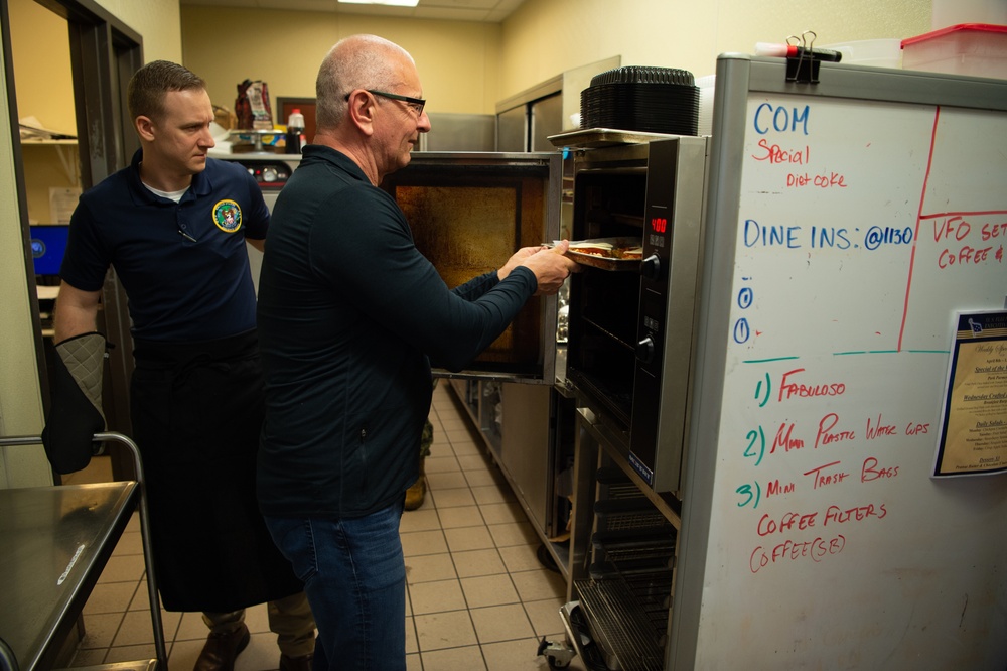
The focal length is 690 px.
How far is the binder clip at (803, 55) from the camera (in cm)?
115.8
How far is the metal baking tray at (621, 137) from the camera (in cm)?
149.5
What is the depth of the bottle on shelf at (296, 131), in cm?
369.3
